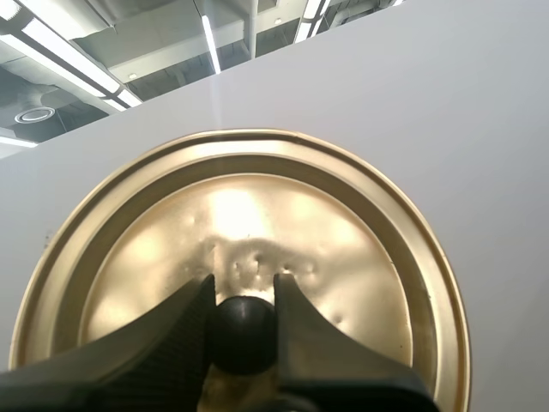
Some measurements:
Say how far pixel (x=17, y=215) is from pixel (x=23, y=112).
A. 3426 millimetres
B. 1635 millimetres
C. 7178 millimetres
B.
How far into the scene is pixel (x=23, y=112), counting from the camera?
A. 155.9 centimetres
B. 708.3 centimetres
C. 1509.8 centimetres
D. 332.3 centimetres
A.
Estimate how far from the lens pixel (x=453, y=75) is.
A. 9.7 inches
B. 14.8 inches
B.
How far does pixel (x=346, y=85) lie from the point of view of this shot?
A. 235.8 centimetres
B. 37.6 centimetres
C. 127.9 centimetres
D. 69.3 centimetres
B.
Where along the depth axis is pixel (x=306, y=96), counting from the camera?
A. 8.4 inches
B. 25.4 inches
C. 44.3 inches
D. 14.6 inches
D.
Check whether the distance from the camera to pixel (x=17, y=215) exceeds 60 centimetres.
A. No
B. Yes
A.
